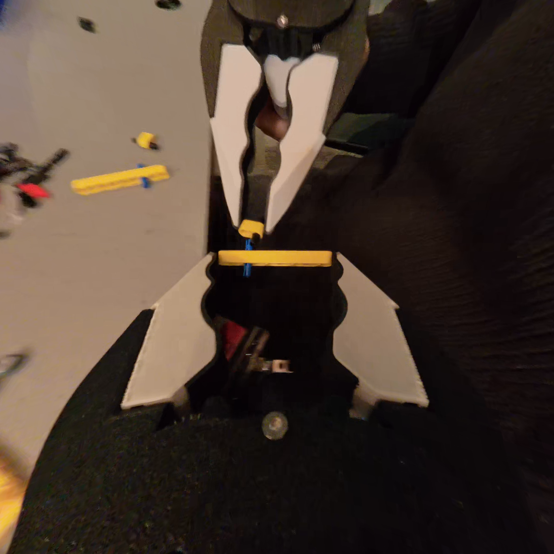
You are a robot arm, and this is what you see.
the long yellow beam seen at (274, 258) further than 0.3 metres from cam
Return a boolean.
False
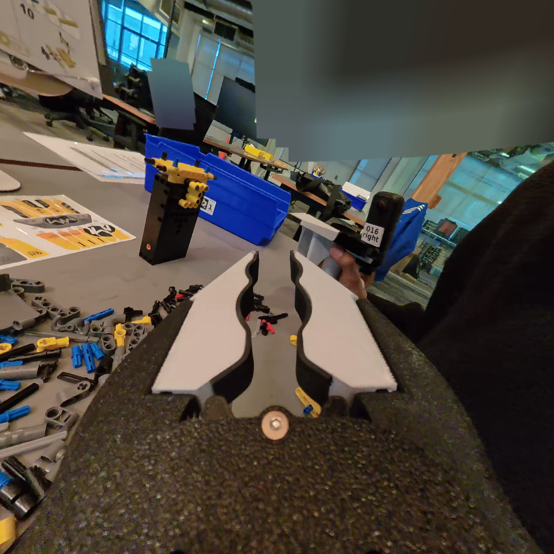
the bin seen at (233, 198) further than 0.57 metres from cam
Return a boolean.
False
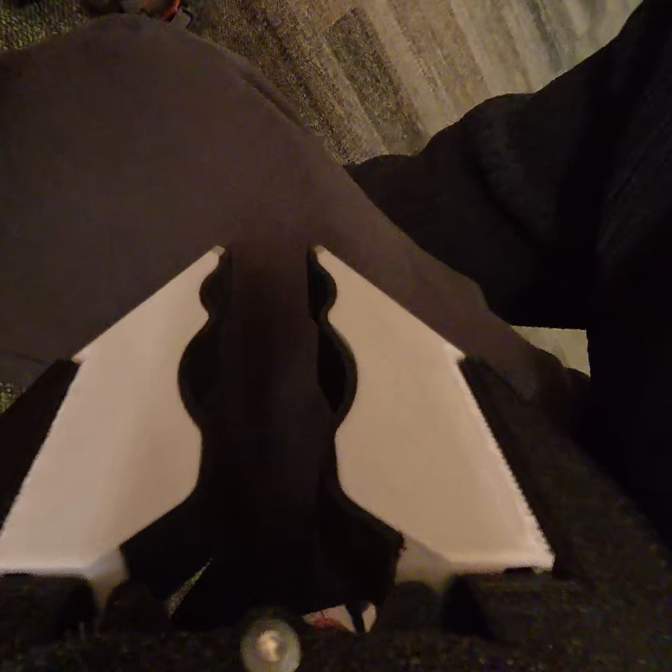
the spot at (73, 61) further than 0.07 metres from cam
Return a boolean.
True
